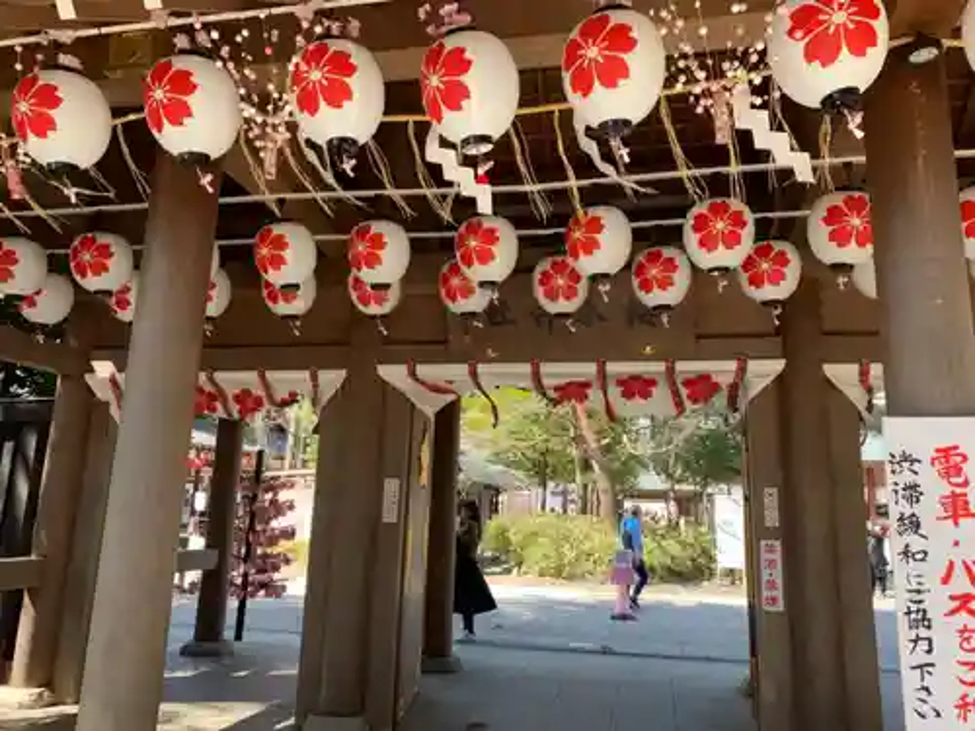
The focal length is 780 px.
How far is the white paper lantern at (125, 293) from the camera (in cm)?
534.8
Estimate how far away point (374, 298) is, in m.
4.988
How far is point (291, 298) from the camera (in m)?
5.105
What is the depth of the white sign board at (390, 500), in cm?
570.1
